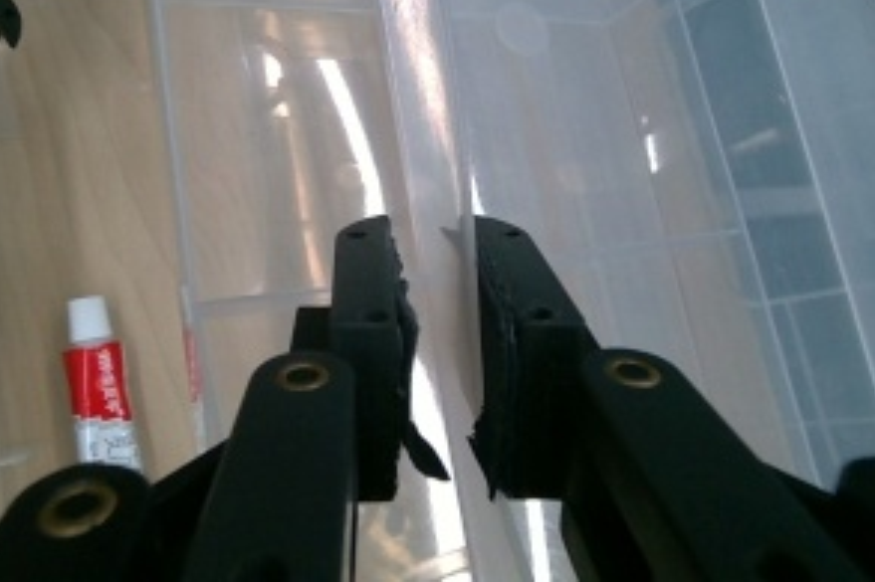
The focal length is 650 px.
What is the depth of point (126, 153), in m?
0.278
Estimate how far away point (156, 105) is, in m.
0.288
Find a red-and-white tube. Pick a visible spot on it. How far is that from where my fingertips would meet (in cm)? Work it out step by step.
Where the fingertips would meet: pixel (423, 262), depth: about 11.2 cm
Red-and-white tube: pixel (94, 353), depth: about 23.4 cm
Forward = object depth - fingertip depth = 23.4 - 11.2 = 12.2 cm
Right of the fingertips: about -10.9 cm
Down from the fingertips: about 4.0 cm
Straight-line distance = sqrt(forward^2 + right^2 + down^2) = sqrt(12.2^2 + (-10.9)^2 + 4.0^2) = 16.8 cm
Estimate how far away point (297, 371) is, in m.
0.071
